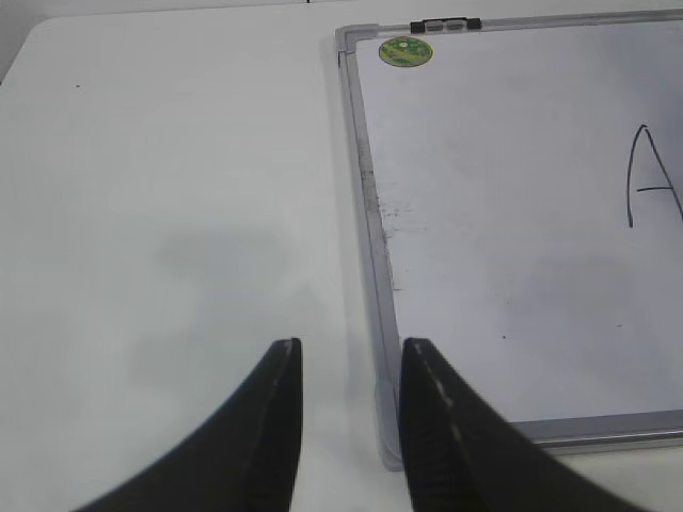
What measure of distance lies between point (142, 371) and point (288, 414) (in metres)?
0.265

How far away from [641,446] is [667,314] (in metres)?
0.093

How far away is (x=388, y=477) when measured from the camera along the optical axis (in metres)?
0.284

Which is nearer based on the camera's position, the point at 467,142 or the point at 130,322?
the point at 130,322

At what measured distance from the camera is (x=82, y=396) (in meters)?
0.320

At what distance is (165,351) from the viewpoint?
13.30 inches

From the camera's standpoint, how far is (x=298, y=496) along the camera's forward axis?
0.279 m

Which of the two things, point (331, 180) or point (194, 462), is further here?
point (331, 180)

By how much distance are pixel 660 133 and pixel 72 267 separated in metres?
0.479

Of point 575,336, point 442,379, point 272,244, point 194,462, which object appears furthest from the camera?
point 272,244

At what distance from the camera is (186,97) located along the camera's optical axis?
1.669ft

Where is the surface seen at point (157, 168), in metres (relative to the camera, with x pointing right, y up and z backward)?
(-0.156, 0.059, -0.447)

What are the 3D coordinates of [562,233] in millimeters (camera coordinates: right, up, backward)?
(161, 4, -382)

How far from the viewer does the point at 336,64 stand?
1.758 feet

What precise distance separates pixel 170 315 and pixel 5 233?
160mm

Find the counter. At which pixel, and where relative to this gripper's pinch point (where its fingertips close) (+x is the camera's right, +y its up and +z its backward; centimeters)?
[172, 191], offset (-14.0, 7.3, -30.9)

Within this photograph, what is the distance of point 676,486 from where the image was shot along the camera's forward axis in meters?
0.278

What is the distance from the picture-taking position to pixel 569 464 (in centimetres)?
28.7
